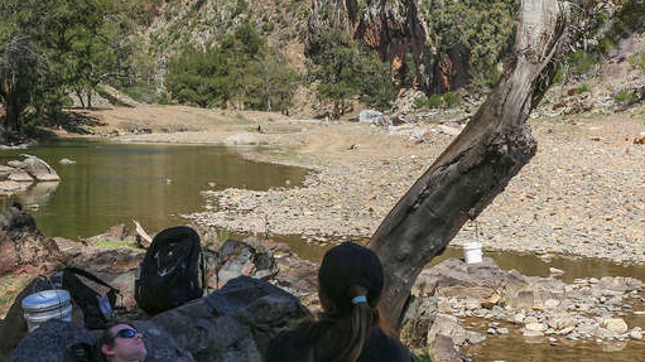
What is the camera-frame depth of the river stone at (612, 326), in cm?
812.5
